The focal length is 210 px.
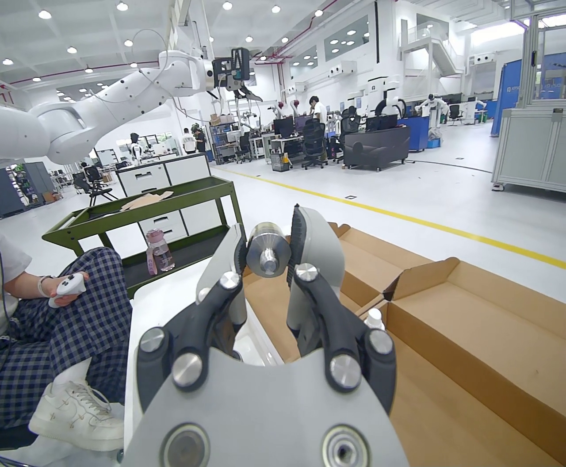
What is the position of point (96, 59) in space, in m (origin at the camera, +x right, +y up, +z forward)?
(-5.044, 4.702, 5.473)

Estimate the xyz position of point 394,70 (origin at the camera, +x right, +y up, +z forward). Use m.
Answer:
(3.168, 4.125, 5.315)

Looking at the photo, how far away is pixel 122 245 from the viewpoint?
2.498m

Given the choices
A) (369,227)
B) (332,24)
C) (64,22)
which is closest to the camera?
(369,227)

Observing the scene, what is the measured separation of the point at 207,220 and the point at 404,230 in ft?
6.160

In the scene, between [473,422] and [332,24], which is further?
[332,24]

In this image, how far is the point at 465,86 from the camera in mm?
5635

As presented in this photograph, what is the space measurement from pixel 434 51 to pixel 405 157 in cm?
387.9

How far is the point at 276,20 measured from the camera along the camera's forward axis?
17.803ft

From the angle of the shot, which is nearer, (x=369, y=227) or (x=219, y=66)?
(x=219, y=66)

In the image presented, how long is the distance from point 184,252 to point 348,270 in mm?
1002

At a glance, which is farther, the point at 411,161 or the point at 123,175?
the point at 411,161

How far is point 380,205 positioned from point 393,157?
215.9 cm

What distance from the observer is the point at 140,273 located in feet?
3.486

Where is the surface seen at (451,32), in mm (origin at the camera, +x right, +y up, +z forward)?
(4888, 5332, 5129)

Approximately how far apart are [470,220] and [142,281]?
8.514 feet

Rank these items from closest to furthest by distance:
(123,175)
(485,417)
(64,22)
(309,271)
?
(309,271) < (485,417) < (123,175) < (64,22)

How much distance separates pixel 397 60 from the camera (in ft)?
16.887

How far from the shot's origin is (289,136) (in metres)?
5.124

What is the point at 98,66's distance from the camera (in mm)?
5677

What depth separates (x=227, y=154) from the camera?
664.6 cm

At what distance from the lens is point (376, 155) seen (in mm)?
3758

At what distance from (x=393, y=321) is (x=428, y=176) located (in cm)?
368.3
